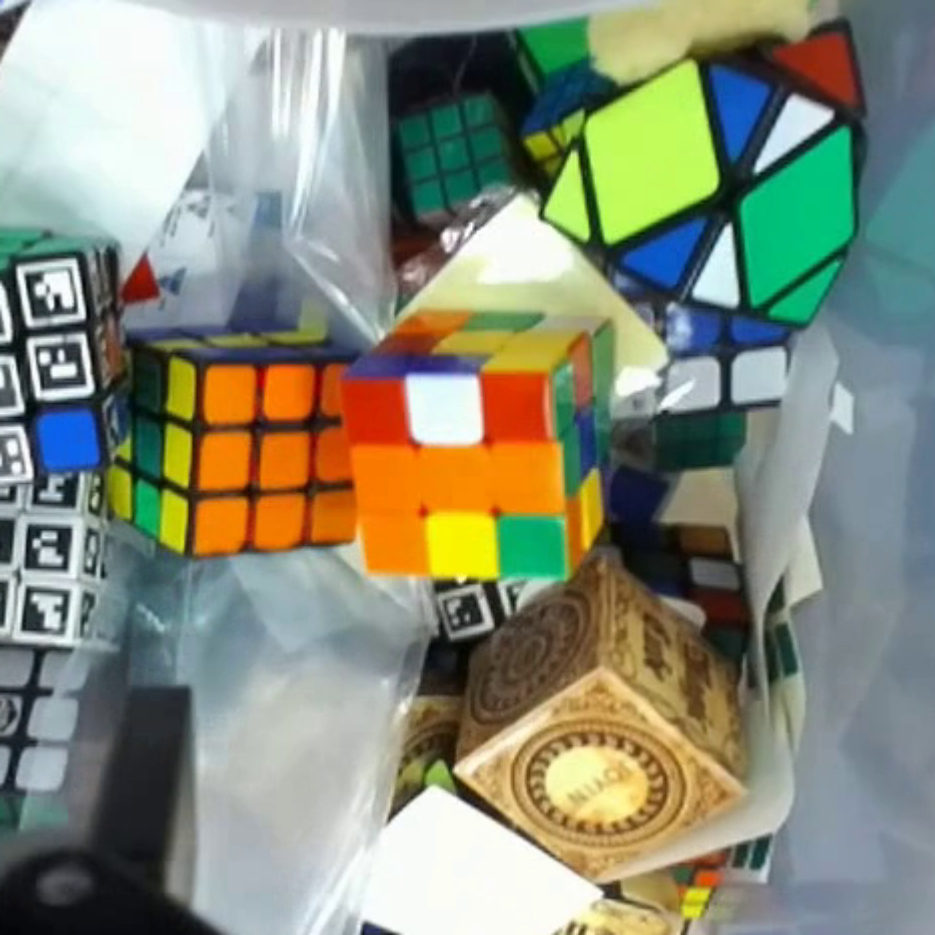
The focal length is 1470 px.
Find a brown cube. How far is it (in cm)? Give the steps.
Position in the image: (605, 753)
Opposite edges: (501, 628), (698, 825)
Size in the image = √((698 − 501)² + (825 − 628)²) = 279 px
True size ≈ 8.2 cm
Depth = focal length × true size / size in the image = 1470 × 8.2 / 279 = 43.2 cm
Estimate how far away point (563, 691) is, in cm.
39.8
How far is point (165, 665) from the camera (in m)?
0.459
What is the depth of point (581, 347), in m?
0.378
